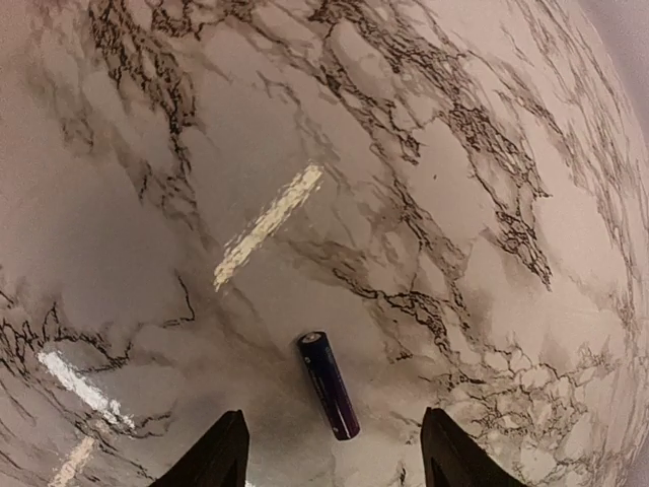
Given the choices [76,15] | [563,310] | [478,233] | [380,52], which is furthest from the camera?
[563,310]

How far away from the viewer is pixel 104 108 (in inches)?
3.50

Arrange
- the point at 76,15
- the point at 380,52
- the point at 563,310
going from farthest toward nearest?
the point at 563,310, the point at 380,52, the point at 76,15

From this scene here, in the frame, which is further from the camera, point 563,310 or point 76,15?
point 563,310

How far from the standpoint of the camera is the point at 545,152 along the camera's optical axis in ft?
0.586

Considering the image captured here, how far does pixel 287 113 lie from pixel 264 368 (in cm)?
8.9

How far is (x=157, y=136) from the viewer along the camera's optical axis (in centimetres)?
9.7

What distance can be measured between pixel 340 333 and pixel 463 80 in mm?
135

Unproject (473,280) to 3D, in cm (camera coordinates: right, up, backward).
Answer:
(6.6, -1.4, -14.9)

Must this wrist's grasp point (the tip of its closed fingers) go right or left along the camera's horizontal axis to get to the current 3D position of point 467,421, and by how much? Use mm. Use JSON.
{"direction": "right", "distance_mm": 69}

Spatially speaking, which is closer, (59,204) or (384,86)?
(59,204)

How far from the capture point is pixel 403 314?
0.133m

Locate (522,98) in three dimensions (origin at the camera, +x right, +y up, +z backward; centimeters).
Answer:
(11.6, 9.2, -17.1)

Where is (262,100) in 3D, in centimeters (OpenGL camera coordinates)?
(-2.4, 5.2, -11.0)

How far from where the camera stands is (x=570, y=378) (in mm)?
197

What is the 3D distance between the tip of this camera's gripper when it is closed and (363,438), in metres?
0.044

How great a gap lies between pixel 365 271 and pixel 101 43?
12.9 cm

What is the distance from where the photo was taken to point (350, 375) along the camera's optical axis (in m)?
0.124

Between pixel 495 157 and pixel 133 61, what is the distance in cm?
16.6

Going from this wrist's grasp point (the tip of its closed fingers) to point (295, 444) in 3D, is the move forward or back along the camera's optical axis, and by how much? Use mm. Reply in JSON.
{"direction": "forward", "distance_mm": 22}

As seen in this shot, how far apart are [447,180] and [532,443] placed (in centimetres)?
18.9

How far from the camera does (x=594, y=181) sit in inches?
8.29

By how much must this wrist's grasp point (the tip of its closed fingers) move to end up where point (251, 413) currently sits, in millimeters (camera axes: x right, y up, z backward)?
(-29, -4, -16)

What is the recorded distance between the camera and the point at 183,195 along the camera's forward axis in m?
0.101

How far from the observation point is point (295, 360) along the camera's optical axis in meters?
0.116

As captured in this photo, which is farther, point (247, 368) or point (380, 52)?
point (380, 52)

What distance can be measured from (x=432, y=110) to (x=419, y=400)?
0.129 meters
